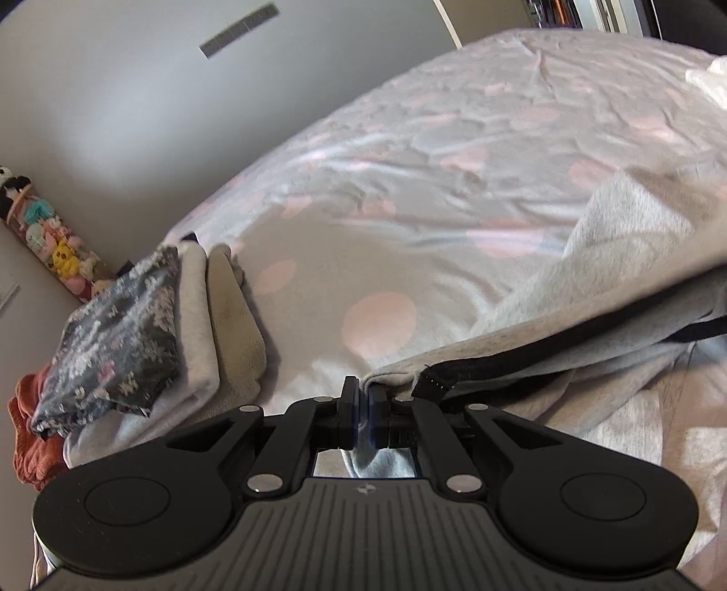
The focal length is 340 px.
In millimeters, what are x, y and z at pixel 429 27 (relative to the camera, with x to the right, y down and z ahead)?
(306, -1367, 1234)

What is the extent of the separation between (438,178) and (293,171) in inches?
14.75

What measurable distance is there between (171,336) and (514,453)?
0.953 ft

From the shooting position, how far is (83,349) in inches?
11.15

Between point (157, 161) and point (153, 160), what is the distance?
0.023 metres

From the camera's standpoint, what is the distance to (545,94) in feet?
1.334

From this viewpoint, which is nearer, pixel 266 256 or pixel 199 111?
pixel 266 256

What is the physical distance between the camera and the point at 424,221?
35.8cm

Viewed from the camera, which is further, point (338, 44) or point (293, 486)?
point (338, 44)

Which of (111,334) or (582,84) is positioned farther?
(582,84)

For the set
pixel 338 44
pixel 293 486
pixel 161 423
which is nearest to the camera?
pixel 293 486

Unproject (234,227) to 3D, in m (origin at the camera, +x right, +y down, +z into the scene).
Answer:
(-0.256, -0.152, 0.614)

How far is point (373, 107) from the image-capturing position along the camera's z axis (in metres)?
0.743

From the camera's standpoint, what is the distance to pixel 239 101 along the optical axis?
131.6 cm

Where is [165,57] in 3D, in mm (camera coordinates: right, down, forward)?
(-943, -1160, 1060)

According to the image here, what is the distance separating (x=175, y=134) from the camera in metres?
1.290

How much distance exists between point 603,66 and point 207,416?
781 mm

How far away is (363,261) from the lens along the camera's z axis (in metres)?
0.360

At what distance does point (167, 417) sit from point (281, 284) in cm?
20.8

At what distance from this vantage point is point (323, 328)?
325 millimetres

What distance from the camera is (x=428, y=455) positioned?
0.235 feet

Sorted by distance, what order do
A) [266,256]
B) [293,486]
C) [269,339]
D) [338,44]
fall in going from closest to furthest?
[293,486], [269,339], [266,256], [338,44]

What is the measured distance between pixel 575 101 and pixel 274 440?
1.761 feet
